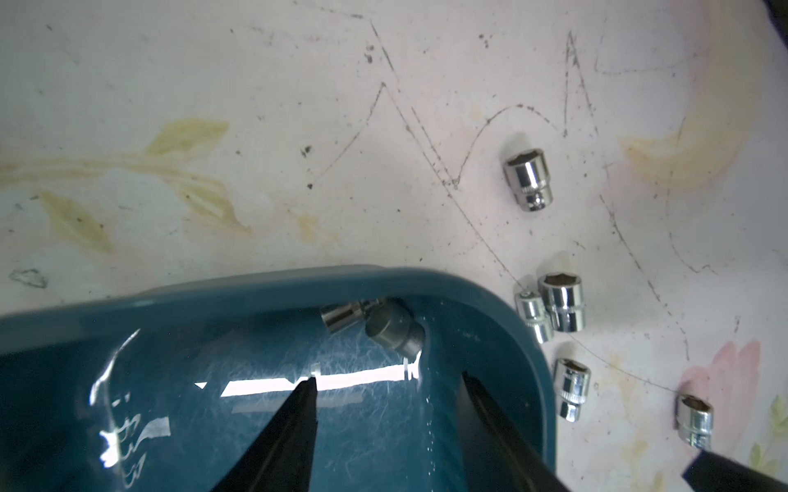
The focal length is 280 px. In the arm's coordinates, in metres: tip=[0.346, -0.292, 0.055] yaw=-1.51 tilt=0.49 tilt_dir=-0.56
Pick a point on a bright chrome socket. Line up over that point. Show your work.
Bright chrome socket: pixel (345, 317)
Spot straight below the gripper: (365, 346)
Offset right in the image ≈ -0.010 m
Offset up in the image ≈ 0.016 m
Image right, in the arm's axes = (cos(yaw), sin(yaw)) = (cos(-1.51), sin(-1.51)) = (0.061, -0.998)
Image up, in the arm's axes = (-sin(yaw), cos(yaw)) = (0.998, 0.061)
Move = offset right * image right + offset up * image up = -0.010 * (0.061, -0.998) + 0.016 * (0.998, 0.061) = (0.015, 0.011) m
Target = tip + move = (0.346, -0.292) + (0.015, 0.011) = (0.361, -0.281) m
Distance to move = sqrt(0.015^2 + 0.011^2) = 0.019 m
Lined up before the move (within 0.02 m)? 0.019 < 0.02, so yes
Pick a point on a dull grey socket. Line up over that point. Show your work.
Dull grey socket: pixel (394, 330)
Spot straight below the gripper: (365, 346)
Offset right in the image ≈ 0.009 m
Offset up in the image ≈ 0.012 m
Image right, in the arm's axes = (cos(yaw), sin(yaw)) = (cos(-1.51), sin(-1.51)) = (0.061, -0.998)
Image up, in the arm's axes = (-sin(yaw), cos(yaw)) = (0.998, 0.061)
Move = offset right * image right + offset up * image up = 0.009 * (0.061, -0.998) + 0.012 * (0.998, 0.061) = (0.013, -0.008) m
Target = tip + move = (0.346, -0.292) + (0.013, -0.008) = (0.359, -0.300) m
Distance to move = sqrt(0.013^2 + (-0.008)^2) = 0.015 m
Lined up before the move (within 0.02 m)? 0.015 < 0.02, so yes
